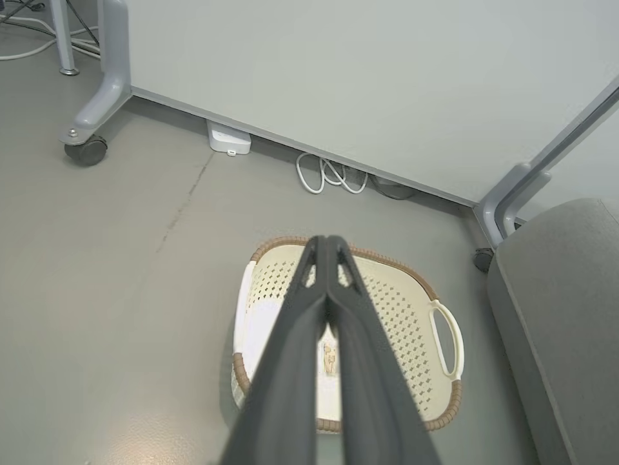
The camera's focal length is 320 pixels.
Input: the depth at the spot at pixel (614, 40), in cm? Answer in JSON.
Output: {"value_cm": 52.1}
Input: what depth is the spot at pixel (456, 105) at
(Unit: cm) Answer in JSON.
Output: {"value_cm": 64.7}
Input: Compute the depth of the spot at pixel (481, 153) in camera coordinates. (Unit: cm) Answer in JSON.
Output: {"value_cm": 73.2}
